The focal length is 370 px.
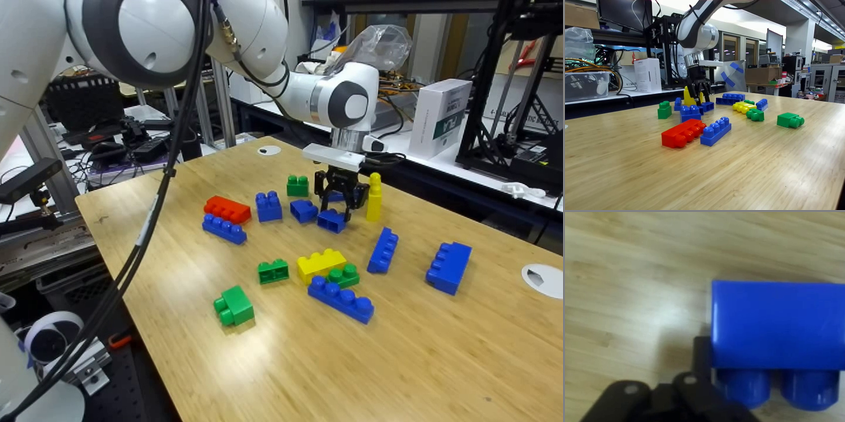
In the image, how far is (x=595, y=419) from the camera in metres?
0.100

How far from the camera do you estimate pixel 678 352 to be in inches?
7.47

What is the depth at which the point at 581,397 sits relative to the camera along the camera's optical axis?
7.64 inches

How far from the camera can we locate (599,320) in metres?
0.188

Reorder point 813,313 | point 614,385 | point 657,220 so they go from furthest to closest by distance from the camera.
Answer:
point 657,220 → point 813,313 → point 614,385

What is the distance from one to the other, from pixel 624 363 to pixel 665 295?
42 millimetres

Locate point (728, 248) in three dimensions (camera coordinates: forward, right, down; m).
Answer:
(0.182, 0.012, -0.034)

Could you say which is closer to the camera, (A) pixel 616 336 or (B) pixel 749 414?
(B) pixel 749 414

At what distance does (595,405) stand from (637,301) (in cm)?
8.7

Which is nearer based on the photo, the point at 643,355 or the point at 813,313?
the point at 813,313

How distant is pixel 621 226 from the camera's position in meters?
0.182

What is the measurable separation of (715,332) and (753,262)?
0.166ft

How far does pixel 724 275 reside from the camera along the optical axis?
0.184 m

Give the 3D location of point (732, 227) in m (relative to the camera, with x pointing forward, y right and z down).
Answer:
(0.181, 0.014, -0.045)

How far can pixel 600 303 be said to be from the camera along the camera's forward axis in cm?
18.7

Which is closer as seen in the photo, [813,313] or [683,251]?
[813,313]

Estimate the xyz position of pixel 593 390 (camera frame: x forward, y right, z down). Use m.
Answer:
(0.193, -0.058, 0.038)

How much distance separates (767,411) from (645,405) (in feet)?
0.330

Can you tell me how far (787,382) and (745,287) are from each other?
0.157ft

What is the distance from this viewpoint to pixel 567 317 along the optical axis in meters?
0.188

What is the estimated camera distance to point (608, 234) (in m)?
0.183

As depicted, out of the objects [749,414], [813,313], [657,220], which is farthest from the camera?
[657,220]
